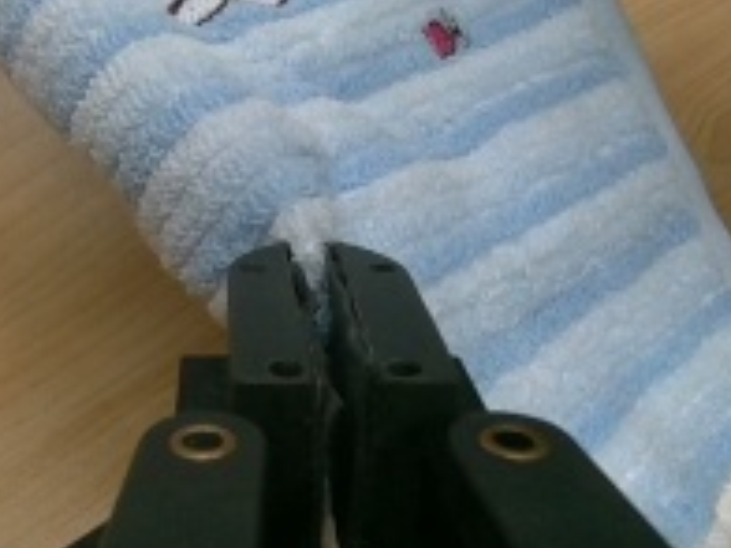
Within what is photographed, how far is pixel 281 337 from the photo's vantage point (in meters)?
0.084

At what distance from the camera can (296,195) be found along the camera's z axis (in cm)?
11.9

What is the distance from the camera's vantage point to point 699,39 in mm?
339

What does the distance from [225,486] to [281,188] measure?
61 millimetres

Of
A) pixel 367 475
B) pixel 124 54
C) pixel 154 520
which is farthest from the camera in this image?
pixel 124 54

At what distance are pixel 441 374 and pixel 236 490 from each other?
25 mm

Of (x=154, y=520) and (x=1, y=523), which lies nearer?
(x=154, y=520)

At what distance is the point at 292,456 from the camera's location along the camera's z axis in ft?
0.257

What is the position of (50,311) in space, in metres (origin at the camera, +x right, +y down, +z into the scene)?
(-0.076, 0.009, 0.187)

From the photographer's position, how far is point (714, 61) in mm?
330

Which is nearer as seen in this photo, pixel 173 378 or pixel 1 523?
pixel 1 523

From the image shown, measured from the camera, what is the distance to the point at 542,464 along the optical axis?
7.1 cm

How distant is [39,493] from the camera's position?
0.159 meters

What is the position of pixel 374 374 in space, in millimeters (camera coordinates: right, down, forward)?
(1, 10, 78)

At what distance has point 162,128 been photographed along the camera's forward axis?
11.6 cm

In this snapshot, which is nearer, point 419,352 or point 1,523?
point 419,352

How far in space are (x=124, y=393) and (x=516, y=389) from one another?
0.085 m

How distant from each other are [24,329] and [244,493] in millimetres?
139

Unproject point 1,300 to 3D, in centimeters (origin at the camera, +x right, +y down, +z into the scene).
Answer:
(-8.8, 0.6, 18.6)

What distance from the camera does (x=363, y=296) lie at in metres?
0.094

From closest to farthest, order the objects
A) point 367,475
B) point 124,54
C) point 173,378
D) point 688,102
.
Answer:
point 367,475 < point 124,54 < point 173,378 < point 688,102

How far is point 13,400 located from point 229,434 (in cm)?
12.0
